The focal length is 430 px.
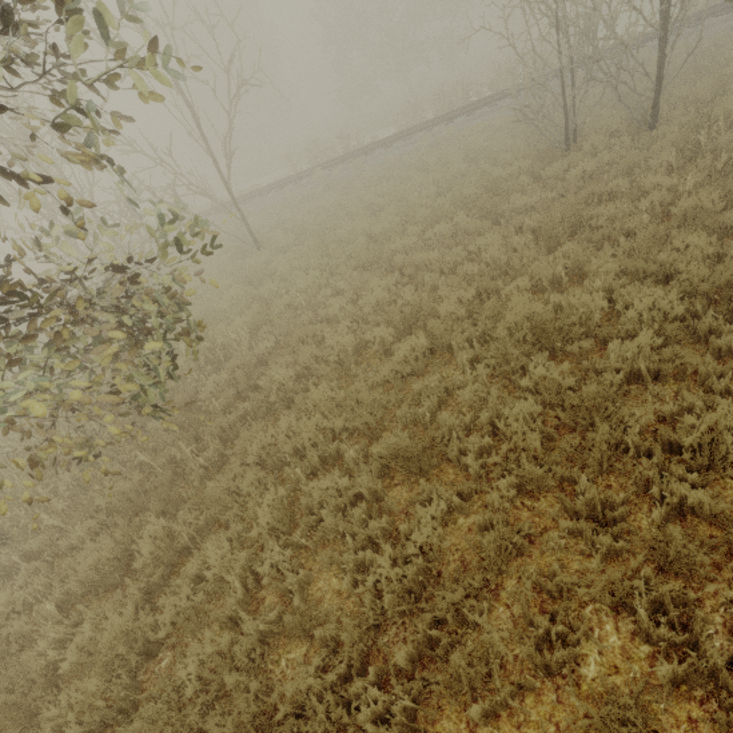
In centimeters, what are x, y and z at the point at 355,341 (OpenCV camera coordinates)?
(-18, -44, 782)

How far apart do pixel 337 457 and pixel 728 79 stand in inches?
528

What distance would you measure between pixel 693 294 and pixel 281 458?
594cm

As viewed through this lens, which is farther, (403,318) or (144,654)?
(403,318)

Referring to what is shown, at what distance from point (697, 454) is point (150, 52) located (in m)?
5.54

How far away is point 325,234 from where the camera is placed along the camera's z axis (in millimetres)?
13853

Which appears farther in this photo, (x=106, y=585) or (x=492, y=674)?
(x=106, y=585)

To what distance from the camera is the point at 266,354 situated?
866cm

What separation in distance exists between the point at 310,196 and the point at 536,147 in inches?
384

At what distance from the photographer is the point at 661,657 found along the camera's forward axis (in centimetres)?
270

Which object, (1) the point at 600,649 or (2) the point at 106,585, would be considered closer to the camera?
(1) the point at 600,649

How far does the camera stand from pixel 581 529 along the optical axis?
365 centimetres

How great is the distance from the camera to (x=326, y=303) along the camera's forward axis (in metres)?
9.54

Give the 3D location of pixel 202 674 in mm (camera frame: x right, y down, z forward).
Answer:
(-1434, 2709, 3668)

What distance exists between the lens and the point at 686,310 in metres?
5.23

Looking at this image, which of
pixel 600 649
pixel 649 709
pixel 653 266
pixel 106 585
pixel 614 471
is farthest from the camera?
pixel 653 266

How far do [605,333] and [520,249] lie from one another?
301 centimetres

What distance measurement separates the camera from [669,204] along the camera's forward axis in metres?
7.49

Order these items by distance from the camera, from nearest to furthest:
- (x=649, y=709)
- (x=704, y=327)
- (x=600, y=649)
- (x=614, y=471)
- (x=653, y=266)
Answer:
(x=649, y=709) < (x=600, y=649) < (x=614, y=471) < (x=704, y=327) < (x=653, y=266)

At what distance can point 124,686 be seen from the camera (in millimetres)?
4008

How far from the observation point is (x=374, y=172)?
18.6 metres

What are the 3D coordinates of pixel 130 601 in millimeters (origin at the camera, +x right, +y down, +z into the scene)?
(-2560, 2563, 4635)
